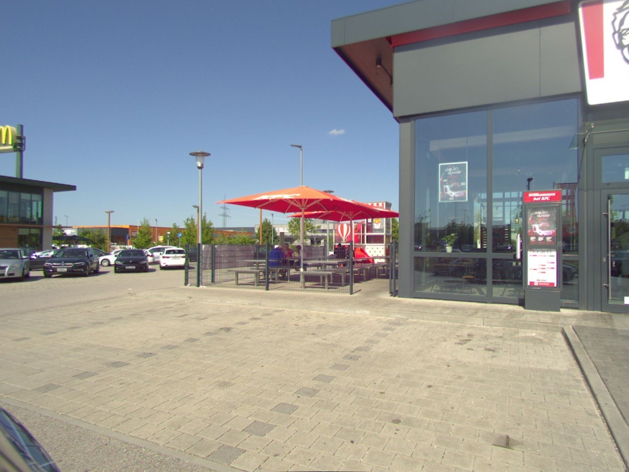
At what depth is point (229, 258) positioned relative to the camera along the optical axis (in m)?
14.1

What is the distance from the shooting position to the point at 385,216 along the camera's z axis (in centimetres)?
1787

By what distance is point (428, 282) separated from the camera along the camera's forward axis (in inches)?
341

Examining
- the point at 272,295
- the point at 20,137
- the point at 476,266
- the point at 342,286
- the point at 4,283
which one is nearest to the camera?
the point at 272,295

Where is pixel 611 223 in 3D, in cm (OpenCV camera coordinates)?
(561, -23, 724)

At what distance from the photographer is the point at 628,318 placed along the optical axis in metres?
6.45

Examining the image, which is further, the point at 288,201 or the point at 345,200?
the point at 288,201

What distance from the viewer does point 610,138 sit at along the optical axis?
23.4 ft

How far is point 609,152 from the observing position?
23.4 feet

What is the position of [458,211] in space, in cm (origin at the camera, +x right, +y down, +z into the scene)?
(313, -52, 838)

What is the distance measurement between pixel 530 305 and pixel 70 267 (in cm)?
2053

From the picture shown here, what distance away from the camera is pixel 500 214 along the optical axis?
806 cm

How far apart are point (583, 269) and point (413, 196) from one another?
3.58 m

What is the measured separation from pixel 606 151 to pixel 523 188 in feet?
4.96

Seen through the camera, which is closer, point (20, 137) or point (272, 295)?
point (272, 295)

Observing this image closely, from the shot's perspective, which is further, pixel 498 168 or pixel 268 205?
pixel 268 205

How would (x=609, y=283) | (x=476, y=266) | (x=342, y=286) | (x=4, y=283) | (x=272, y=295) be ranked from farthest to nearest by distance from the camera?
(x=4, y=283) → (x=476, y=266) → (x=342, y=286) → (x=272, y=295) → (x=609, y=283)

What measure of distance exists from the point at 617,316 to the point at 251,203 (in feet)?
33.4

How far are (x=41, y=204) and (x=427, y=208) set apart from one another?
184ft

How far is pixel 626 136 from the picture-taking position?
23.1 feet

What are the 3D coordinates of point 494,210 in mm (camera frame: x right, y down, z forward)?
(3768, -523, 8071)

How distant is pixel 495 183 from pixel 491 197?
287mm

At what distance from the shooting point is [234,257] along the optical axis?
14293mm
